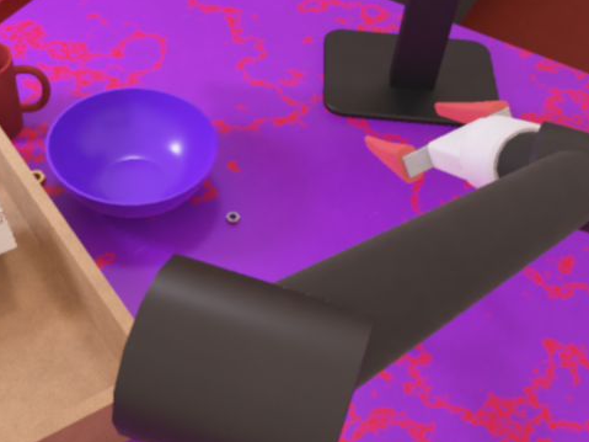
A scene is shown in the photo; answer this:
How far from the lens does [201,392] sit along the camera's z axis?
0.876ft

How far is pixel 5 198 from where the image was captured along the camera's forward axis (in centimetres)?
92.8

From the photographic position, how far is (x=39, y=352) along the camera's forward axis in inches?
31.67

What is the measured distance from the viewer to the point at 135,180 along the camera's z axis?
96.4 cm

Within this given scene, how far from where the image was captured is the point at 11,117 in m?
0.975

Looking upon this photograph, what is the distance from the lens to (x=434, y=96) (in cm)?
110.3
